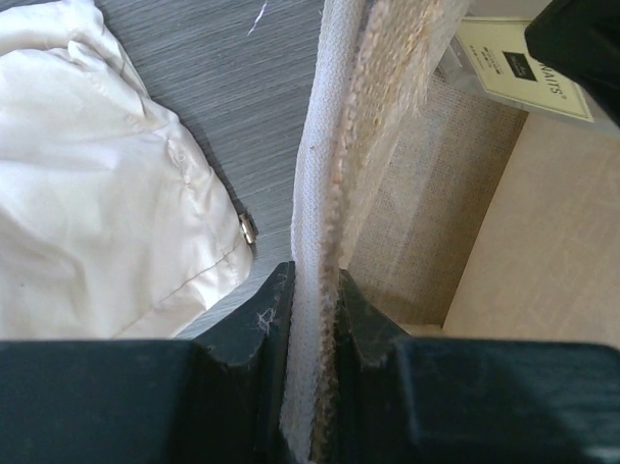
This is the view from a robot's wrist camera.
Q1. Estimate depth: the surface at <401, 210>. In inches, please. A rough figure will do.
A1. 12

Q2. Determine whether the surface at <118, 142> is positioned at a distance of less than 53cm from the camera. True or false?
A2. true

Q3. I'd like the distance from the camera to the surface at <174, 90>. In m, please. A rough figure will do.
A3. 0.28

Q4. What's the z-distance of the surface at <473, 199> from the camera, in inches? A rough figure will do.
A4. 12

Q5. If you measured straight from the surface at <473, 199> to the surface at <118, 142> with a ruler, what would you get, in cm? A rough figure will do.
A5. 25

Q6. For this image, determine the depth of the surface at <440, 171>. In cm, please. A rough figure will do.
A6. 30

